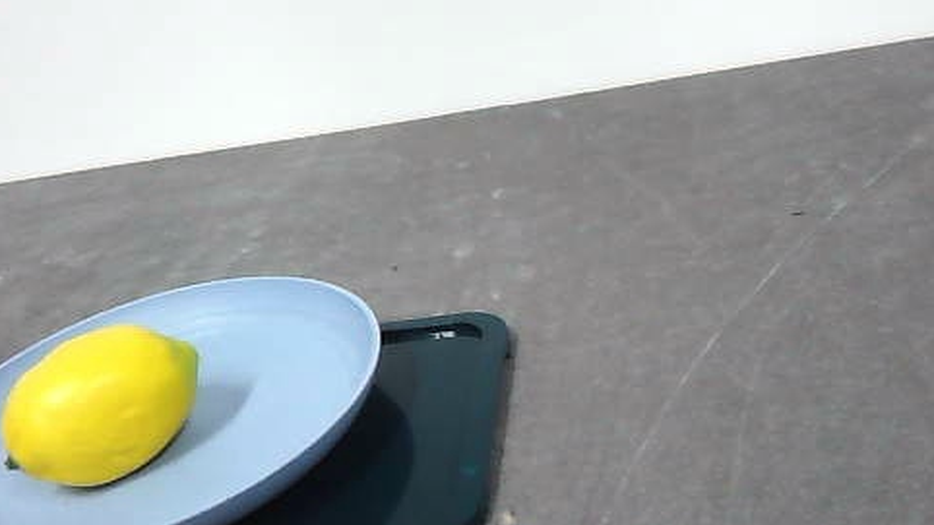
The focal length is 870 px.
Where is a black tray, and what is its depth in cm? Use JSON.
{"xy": [404, 483], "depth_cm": 33.7}
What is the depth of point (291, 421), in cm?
37.0
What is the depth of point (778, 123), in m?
0.594
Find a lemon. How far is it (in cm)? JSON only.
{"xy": [97, 407], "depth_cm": 33.3}
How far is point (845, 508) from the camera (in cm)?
29.2
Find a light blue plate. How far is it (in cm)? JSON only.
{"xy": [287, 347], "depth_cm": 41.6}
